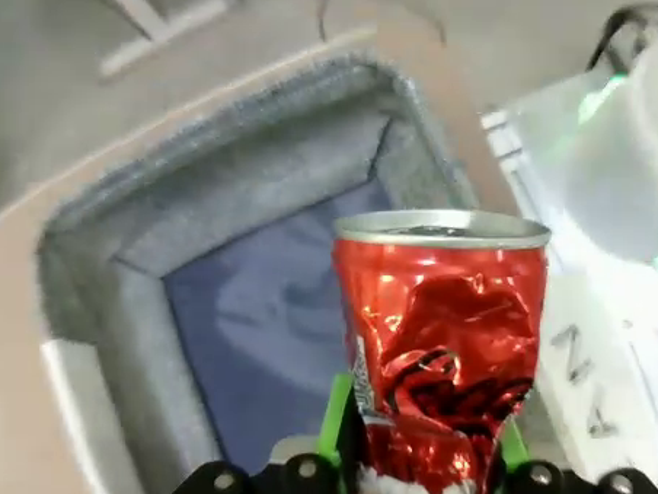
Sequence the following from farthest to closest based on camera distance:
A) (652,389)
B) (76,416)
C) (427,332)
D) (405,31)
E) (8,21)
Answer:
(8,21)
(652,389)
(405,31)
(76,416)
(427,332)

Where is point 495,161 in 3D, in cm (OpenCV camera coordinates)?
(10.5, -5.6, 32.2)

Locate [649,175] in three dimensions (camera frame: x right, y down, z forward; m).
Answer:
(0.199, -0.048, 0.287)

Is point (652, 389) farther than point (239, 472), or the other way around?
point (652, 389)

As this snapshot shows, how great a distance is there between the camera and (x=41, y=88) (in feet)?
4.920

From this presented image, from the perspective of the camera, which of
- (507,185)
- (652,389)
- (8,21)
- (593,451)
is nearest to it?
(593,451)

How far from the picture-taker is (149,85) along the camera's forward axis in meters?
1.400

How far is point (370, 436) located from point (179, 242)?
9.64 inches

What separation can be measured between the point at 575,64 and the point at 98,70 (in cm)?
134.1

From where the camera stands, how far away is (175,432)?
307mm

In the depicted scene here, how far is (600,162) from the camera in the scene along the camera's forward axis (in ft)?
1.159

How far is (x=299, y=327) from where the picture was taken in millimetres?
319

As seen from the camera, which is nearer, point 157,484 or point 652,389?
point 157,484

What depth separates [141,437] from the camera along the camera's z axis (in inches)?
11.21

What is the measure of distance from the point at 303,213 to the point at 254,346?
8.8 centimetres

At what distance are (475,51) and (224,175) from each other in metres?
1.076

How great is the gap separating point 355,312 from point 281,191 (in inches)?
8.75

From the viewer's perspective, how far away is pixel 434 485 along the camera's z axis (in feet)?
0.368

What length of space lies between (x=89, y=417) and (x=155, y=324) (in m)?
0.091

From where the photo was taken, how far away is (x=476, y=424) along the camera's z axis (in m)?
0.107

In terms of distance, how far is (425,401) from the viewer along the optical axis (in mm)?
106

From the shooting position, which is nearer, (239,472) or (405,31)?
(239,472)

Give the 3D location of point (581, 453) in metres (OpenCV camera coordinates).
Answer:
(0.102, 0.083, 0.185)
